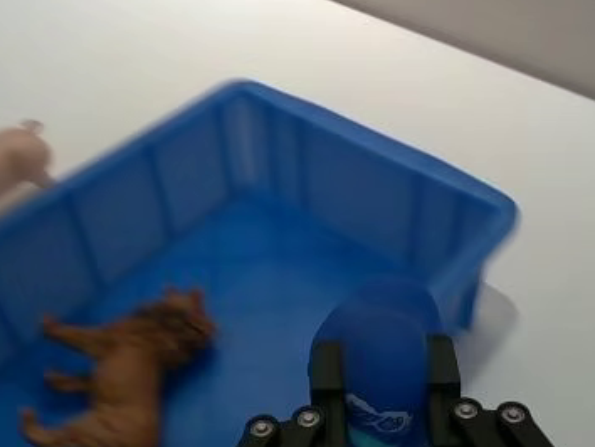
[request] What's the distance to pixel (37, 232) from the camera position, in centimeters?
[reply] 30cm
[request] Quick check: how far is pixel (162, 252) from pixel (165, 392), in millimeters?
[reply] 87mm
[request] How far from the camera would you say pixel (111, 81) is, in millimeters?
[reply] 510mm
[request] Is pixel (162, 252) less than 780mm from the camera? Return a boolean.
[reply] true
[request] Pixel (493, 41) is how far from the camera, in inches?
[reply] 20in
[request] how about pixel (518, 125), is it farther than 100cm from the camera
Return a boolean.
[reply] false
